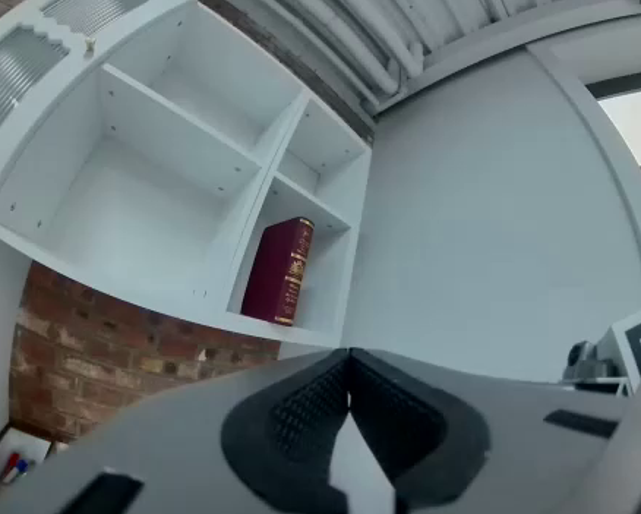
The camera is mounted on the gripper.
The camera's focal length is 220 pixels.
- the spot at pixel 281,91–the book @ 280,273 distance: 52.9 centimetres
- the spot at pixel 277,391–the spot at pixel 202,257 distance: 58.5 centimetres
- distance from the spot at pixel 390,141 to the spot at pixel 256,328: 126.3 centimetres
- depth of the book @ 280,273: 44.3 centimetres
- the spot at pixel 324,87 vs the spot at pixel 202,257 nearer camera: the spot at pixel 202,257
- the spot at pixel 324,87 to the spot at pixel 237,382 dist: 141.4 centimetres
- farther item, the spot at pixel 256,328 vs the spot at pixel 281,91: the spot at pixel 281,91
